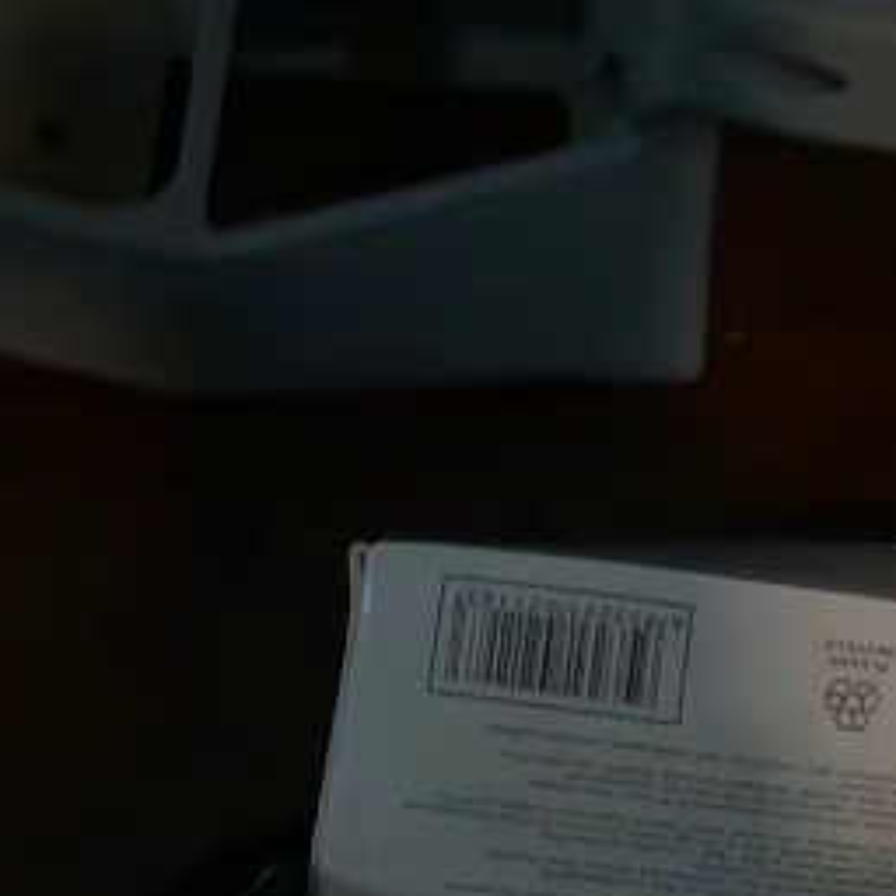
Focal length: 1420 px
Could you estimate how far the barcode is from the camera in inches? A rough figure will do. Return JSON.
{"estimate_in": 4}
